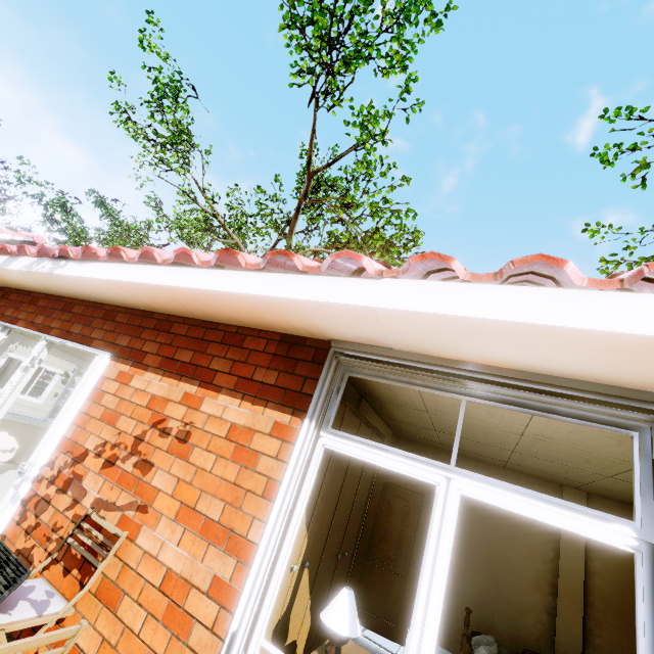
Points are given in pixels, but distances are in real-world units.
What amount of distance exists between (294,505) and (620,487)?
4.55m

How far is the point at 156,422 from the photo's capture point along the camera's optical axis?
287 centimetres

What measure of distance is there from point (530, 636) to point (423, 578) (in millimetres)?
4910

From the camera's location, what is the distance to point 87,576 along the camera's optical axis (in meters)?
2.39

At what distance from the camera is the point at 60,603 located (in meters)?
2.10

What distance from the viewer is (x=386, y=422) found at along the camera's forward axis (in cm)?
555

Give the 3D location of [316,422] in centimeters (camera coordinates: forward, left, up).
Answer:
(230, 8, -67)

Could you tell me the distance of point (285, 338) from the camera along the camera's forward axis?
2793mm

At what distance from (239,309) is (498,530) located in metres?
5.66

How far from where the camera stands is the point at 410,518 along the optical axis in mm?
5176

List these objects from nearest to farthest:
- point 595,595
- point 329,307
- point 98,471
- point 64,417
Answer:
point 329,307 → point 98,471 → point 64,417 → point 595,595

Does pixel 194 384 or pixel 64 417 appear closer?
pixel 194 384

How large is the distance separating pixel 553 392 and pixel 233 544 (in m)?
2.19

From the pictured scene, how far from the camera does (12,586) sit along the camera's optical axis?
170 cm

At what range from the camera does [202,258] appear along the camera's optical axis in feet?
8.93

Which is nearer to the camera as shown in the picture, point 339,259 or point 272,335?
point 339,259

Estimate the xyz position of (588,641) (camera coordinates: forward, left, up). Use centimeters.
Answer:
(447, -357, -429)

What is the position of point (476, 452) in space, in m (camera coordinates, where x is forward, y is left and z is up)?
(5.24, -2.40, -2.01)

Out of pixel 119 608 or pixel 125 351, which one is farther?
pixel 125 351

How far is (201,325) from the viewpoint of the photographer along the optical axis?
3262 mm

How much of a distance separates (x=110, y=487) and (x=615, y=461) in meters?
4.70

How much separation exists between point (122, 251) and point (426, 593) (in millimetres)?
3558

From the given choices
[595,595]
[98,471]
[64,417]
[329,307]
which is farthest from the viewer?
[595,595]
